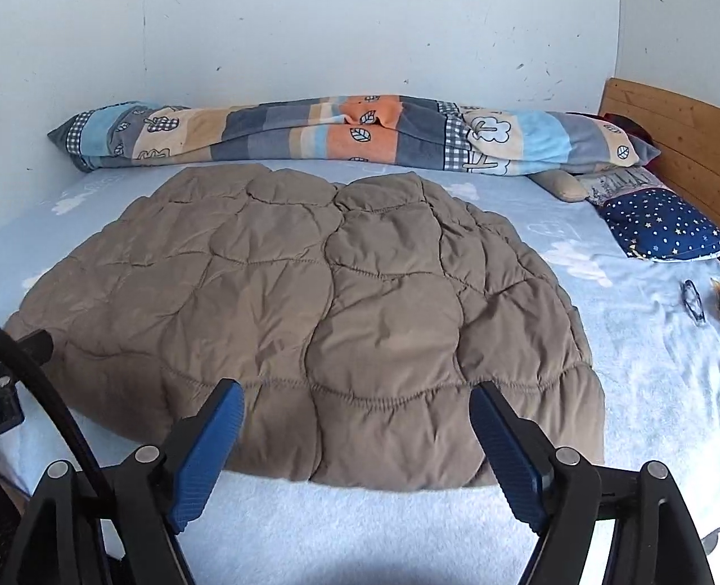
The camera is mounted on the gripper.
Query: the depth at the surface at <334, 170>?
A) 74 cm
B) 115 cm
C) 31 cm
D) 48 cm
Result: A)
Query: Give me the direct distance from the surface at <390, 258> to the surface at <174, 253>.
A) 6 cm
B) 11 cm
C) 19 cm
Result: C)
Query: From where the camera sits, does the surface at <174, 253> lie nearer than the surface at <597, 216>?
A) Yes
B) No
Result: A)
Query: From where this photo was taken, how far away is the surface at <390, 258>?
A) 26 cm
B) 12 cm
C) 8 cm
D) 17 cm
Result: A)
